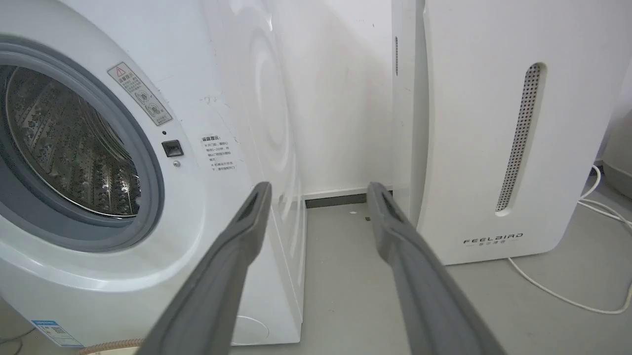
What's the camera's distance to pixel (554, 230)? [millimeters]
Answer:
~563 mm.
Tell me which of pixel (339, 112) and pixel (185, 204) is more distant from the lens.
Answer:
Pixel (339, 112).
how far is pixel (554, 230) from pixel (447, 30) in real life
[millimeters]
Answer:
~552 mm.
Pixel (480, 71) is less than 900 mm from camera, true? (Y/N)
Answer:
Y.
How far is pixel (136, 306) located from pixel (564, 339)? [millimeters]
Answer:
~839 mm.
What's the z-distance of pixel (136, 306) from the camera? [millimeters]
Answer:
~448 mm.
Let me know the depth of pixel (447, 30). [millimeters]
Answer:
~371 mm.
